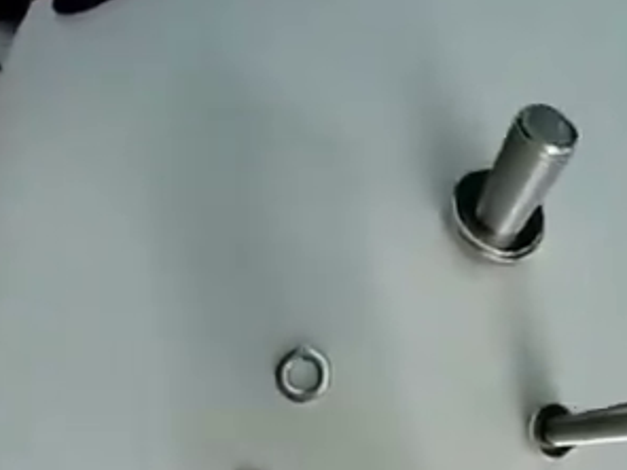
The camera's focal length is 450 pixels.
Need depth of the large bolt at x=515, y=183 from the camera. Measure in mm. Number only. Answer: 127
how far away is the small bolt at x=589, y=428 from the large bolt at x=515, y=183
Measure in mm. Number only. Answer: 75
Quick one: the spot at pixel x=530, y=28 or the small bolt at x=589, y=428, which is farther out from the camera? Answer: spot at pixel x=530, y=28
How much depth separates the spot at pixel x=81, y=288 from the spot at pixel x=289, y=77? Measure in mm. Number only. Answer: 43
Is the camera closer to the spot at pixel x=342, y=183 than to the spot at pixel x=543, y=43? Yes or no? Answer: yes
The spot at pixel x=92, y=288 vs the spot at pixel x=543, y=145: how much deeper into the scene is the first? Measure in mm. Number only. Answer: 67
